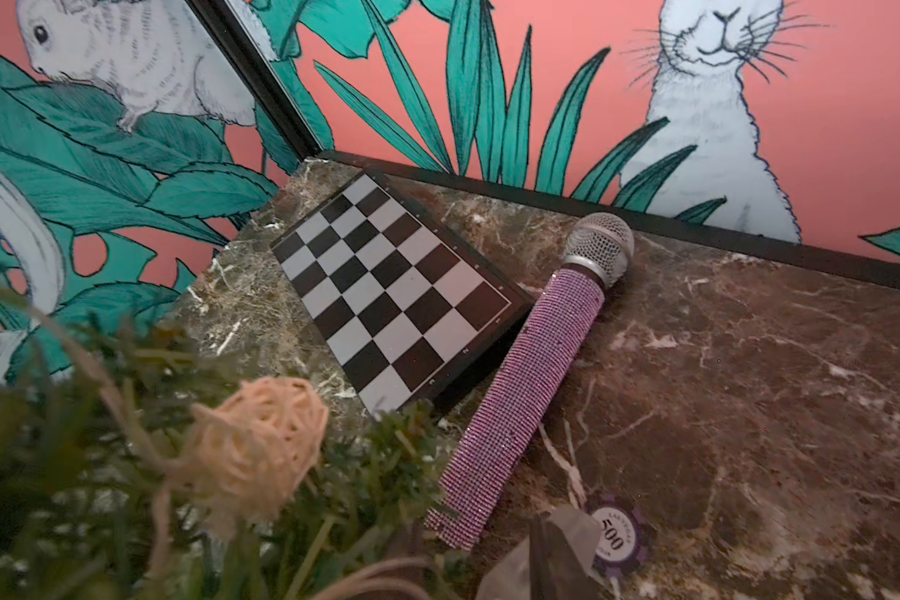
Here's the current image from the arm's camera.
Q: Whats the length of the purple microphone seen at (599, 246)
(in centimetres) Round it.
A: 23 centimetres
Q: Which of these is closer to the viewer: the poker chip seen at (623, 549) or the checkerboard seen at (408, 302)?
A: the poker chip
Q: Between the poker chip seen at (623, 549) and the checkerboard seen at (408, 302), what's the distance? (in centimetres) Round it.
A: 22 centimetres
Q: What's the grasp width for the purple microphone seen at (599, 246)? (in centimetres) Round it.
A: 4 centimetres
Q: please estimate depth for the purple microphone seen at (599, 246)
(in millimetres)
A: 289 millimetres
